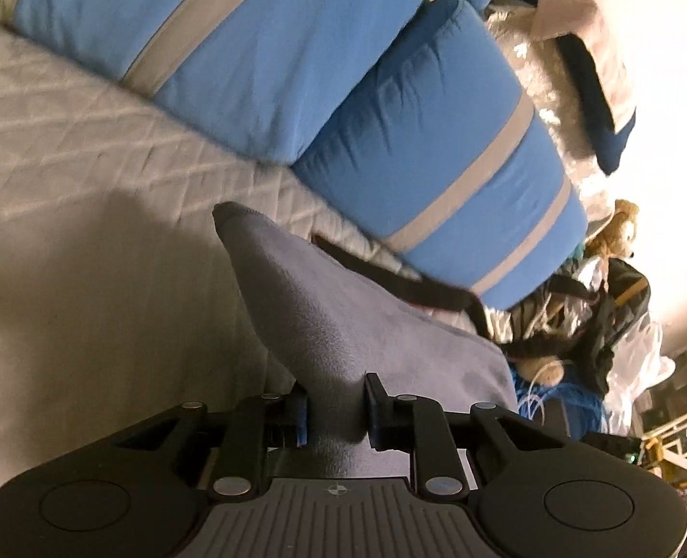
How far does the camera sit from the point at [515, 14]? (in m) No need to be exact.
approx. 0.39 m
For the point at [204, 391] and the point at [369, 25], whose distance to the camera is larger?
the point at [369, 25]
Determine whether the point at [443, 188] or the point at [236, 423] is closer to the camera.
the point at [236, 423]
Could you check if the point at [388, 556] is closer to the camera than 0.09 m?
yep
What's the range from the camera to the point at [268, 213]? (in m) No need to be exact.
approx. 0.36 m
How far off is the point at [515, 14] from the point at [268, 213]? (in m) No need to be exact.
approx. 0.49 m
Any idea how far the point at [388, 556] is from the point at [236, 423]? (in m) No need to be exact.
approx. 0.05 m
The point at [204, 391] and the point at [443, 188]: distance? (in m) No need to be exact.
approx. 0.39 m
